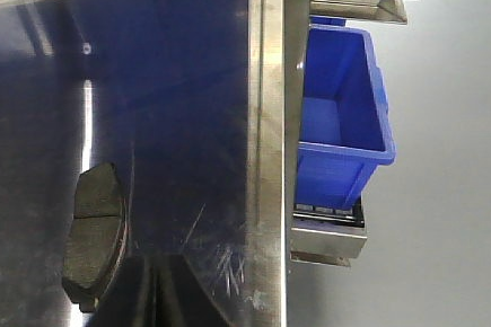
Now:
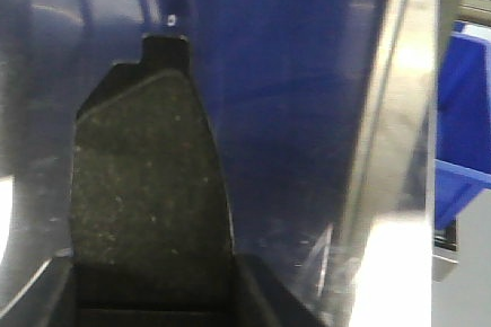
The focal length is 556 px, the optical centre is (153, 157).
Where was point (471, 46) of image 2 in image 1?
[351, 37]
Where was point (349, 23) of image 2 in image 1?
[208, 30]
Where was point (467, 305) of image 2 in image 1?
[388, 275]
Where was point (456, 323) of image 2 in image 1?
[380, 294]
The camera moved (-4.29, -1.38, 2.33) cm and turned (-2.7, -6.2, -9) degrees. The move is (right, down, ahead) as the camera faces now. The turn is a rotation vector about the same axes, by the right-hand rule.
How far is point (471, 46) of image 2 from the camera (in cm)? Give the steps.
Match in image 1: (351, 37)
Lens distortion: small
With the camera's turn undone = (351, 37) rotated by (2.7, 6.2, 9) degrees = (444, 42)
Shift in x = 444 - 471 = -27 px
Pixels from centre = 444 - 153 = 291 px
Depth = (focal length * move right - pixels from centre * move ahead) / shift = (556 * (-4.29) - 291 * 2.33) / (-27) = (-2385.24 - 678.03) / (-27) = -3063.27 / (-27) = 113.5 cm
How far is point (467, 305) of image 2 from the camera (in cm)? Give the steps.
Match in image 1: (388, 275)
Lens distortion: small
With the camera's turn undone = (388, 275) rotated by (2.7, 6.2, 9) degrees = (439, 295)
Shift in x = 439 - 467 = -28 px
Pixels from centre = 439 - 153 = 286 px
Depth = (focal length * move right - pixels from centre * move ahead) / shift = (556 * (-4.29) - 286 * 2.33) / (-28) = (-2385.24 - 666.38) / (-28) = -3051.62 / (-28) = 109.0 cm
